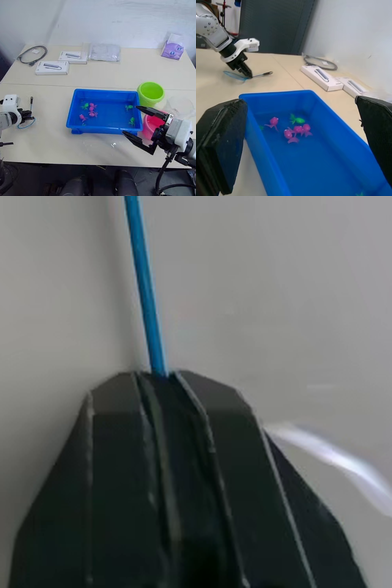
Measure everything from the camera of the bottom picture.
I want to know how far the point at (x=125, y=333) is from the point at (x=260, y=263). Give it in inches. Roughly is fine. 1
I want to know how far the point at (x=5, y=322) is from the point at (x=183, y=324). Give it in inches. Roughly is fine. 1
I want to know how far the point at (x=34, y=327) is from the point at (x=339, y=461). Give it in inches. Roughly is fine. 2
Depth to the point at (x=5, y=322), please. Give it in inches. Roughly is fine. 4
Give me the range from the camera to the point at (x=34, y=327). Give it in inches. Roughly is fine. 4
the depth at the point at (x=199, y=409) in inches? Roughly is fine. 3
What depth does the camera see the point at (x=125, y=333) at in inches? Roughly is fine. 4
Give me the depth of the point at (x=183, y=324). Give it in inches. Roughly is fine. 4
